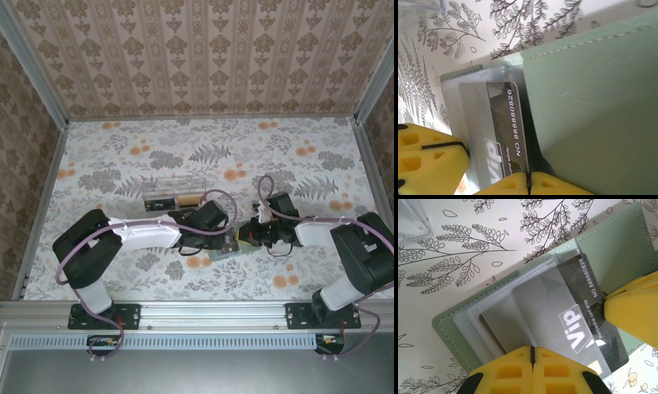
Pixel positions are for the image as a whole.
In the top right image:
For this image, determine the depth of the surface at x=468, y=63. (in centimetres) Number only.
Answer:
13.8
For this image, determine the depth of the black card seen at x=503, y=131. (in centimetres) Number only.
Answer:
9.9
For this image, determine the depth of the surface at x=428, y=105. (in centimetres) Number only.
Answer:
22.4
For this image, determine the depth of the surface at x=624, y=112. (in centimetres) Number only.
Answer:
6.1
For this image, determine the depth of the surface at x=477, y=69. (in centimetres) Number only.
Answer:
12.9
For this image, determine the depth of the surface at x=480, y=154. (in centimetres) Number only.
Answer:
12.5
